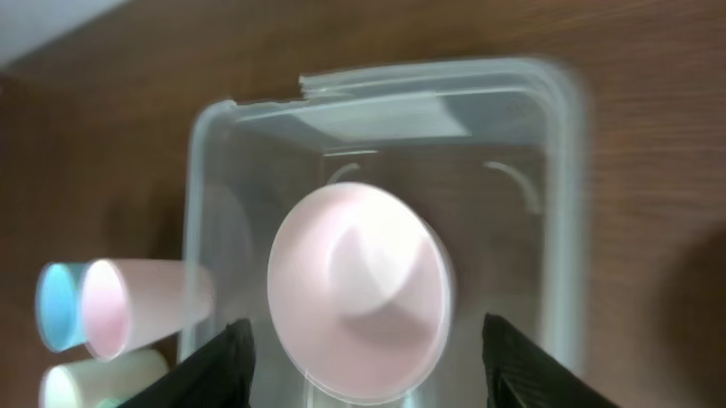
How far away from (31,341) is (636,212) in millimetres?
785

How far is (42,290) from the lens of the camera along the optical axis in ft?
1.145

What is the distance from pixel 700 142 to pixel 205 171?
246 mm

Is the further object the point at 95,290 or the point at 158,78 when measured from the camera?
the point at 158,78

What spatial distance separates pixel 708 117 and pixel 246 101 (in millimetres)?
312

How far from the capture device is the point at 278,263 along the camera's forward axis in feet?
0.683

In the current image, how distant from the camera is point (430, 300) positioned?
0.644 feet

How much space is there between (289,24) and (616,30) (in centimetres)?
23.3

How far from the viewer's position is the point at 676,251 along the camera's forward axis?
0.172m

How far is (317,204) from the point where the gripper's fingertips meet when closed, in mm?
108

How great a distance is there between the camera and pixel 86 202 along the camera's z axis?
49.0cm

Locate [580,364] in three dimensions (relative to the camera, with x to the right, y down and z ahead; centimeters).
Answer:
(11.5, 8.4, 19.0)

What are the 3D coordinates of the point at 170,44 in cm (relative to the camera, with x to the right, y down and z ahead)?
(-20.6, -17.2, 39.8)

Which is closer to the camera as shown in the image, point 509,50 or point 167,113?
point 509,50

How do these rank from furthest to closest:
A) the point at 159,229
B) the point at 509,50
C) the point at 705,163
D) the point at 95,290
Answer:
1. the point at 159,229
2. the point at 95,290
3. the point at 509,50
4. the point at 705,163

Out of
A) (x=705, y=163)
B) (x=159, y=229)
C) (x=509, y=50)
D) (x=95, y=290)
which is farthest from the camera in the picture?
(x=159, y=229)

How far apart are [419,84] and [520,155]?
3.72 inches

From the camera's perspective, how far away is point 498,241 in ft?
0.699

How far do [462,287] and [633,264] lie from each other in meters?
0.087

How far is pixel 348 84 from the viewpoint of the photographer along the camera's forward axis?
0.157m

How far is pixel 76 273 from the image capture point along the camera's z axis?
0.326m

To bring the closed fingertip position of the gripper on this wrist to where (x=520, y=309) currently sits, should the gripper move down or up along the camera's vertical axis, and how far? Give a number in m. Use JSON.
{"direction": "down", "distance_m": 0.026}

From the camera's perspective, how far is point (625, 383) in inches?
7.08

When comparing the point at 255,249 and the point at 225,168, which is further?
the point at 255,249

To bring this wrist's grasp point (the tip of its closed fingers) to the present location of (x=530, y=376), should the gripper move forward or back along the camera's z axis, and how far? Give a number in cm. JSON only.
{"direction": "back", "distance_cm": 2.8}

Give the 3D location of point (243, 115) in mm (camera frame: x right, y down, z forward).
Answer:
(-62, -47, 196)

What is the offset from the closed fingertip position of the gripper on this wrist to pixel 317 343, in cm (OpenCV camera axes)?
(-2.3, 4.3, 10.9)
